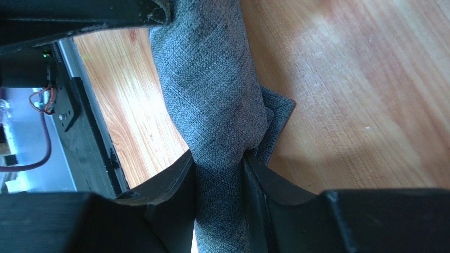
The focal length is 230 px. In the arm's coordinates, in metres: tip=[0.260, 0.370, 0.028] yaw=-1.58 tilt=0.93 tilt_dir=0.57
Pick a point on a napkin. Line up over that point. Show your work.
Napkin: pixel (211, 95)
Going straight down, the gripper lands at: (233, 147)
Offset right in the image ~ 0.020 m (as if seen from straight overhead; perspective puts the point's pixel left of the landing spot)
Offset up in the image ~ 0.037 m
Image right, in the arm's axes = (cos(yaw), sin(yaw)) = (cos(-1.58), sin(-1.58)) = (-0.009, -1.000)
Image up, in the arm's axes = (-sin(yaw), cos(yaw)) = (1.000, -0.009)
Move = offset right * image right + offset up * image up = 0.020 * (-0.009, -1.000) + 0.037 * (1.000, -0.009) = (0.037, -0.020) m
New position = tip + move = (0.260, 0.370) + (0.037, -0.020) = (0.297, 0.350) m
Length of the move = sqrt(0.037**2 + (-0.020)**2) = 0.042 m
Lined up already (within 0.02 m)? 0.042 >= 0.02, so no
